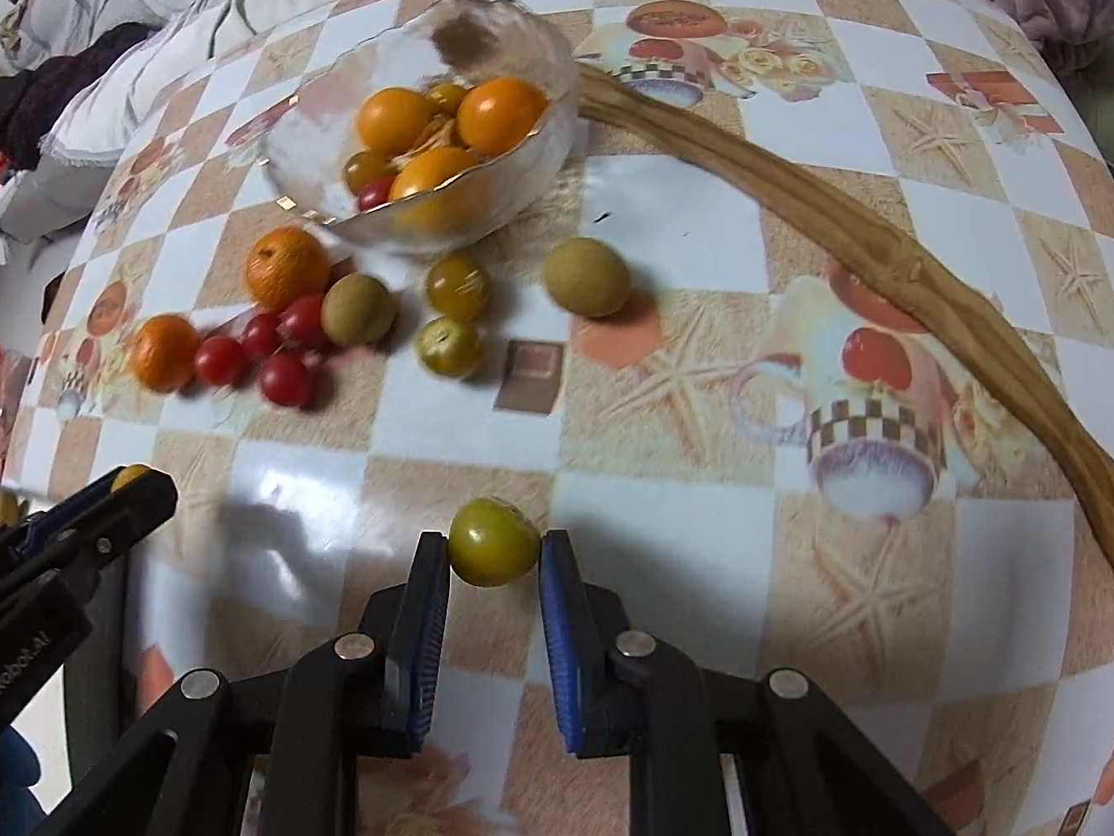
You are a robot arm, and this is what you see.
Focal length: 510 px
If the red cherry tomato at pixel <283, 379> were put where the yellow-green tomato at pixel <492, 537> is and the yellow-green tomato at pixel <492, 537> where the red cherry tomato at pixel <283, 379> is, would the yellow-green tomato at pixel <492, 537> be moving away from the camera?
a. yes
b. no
a
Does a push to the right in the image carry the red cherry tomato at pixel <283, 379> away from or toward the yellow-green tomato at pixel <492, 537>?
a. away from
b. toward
b
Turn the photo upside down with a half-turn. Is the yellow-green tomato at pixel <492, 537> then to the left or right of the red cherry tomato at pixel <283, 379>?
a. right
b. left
b
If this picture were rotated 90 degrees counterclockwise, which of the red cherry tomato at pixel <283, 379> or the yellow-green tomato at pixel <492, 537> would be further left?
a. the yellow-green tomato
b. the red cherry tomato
b
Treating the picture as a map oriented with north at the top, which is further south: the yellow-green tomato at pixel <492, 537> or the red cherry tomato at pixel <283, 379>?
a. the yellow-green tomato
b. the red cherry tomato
a
